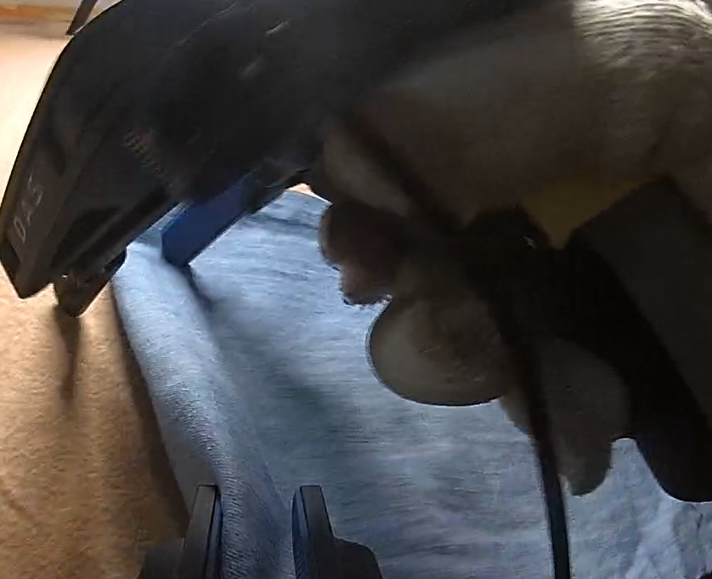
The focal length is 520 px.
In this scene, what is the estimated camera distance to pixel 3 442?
13.6 cm

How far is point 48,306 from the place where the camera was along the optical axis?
183 mm

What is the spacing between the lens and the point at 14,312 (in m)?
0.173

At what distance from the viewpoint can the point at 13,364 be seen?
0.517 feet

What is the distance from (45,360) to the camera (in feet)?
0.544

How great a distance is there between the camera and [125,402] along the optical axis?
6.69 inches

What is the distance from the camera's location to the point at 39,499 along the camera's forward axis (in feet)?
0.424

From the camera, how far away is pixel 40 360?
0.541 feet
